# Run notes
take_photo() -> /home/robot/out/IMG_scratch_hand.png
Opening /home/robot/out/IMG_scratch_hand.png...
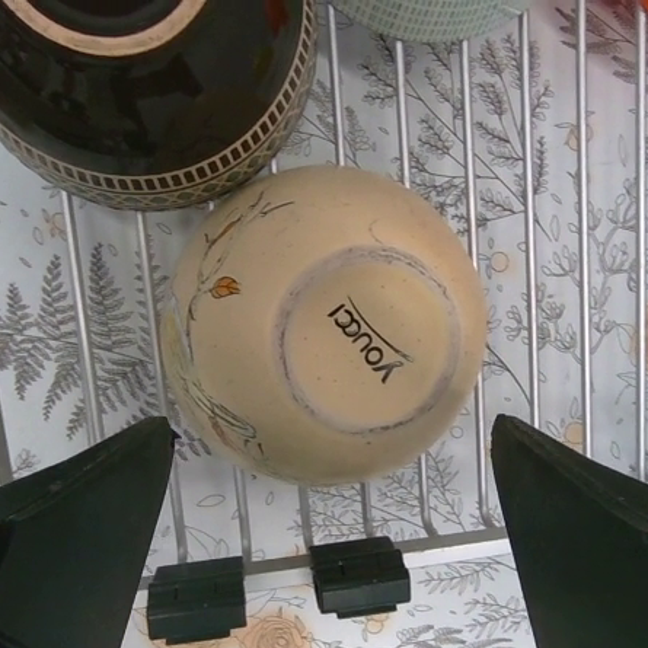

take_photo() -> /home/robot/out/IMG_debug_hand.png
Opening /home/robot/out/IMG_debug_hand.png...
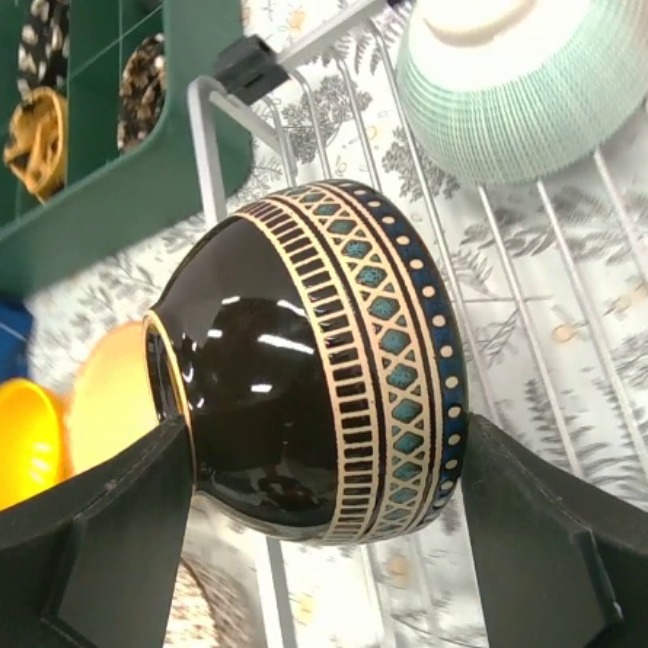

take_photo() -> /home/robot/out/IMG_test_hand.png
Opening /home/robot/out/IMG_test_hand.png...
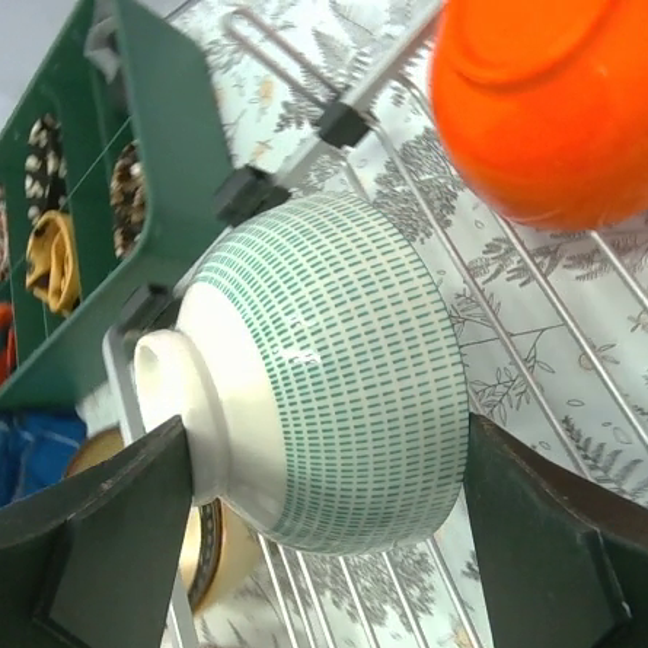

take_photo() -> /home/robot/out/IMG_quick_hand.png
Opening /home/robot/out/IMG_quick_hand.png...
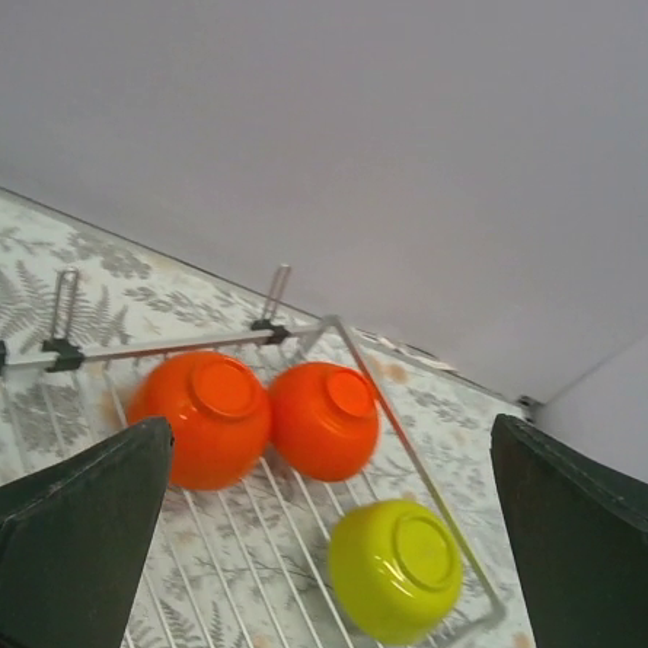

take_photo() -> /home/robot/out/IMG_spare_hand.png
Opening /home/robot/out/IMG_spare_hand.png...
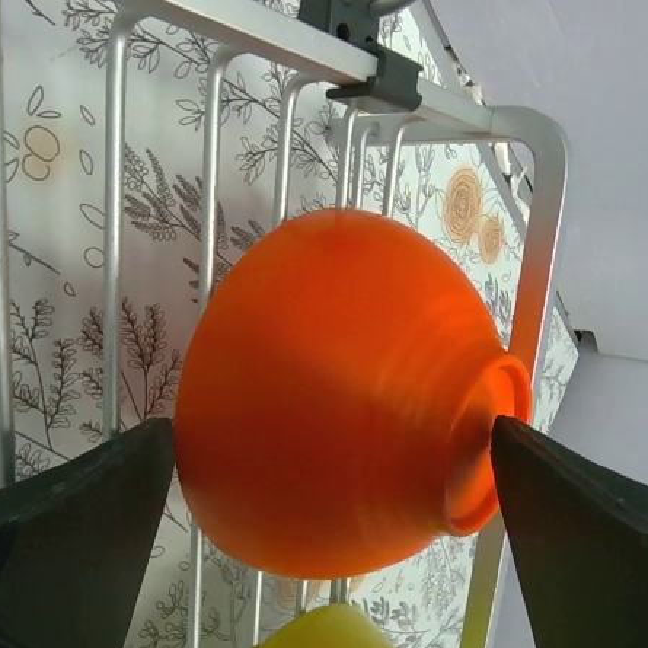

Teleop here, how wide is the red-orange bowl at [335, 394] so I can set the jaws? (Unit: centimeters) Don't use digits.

Eight centimetres.

